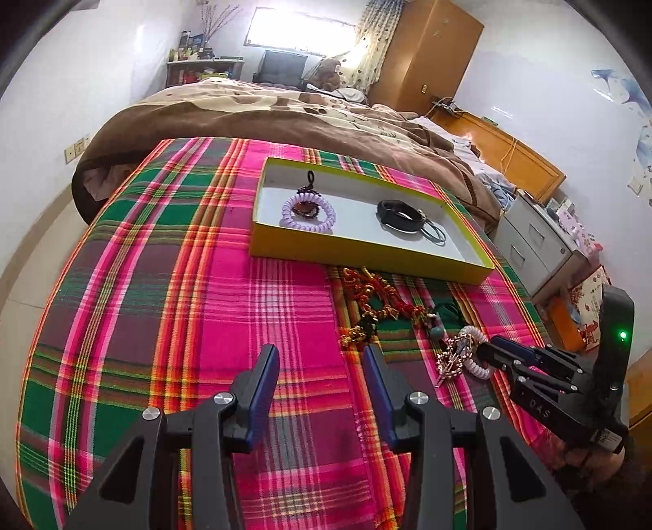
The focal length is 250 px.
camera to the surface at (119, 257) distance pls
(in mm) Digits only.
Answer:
160
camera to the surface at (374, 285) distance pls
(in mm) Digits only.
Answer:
209
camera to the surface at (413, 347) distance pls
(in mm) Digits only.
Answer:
189
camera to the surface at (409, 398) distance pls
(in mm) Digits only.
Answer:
76
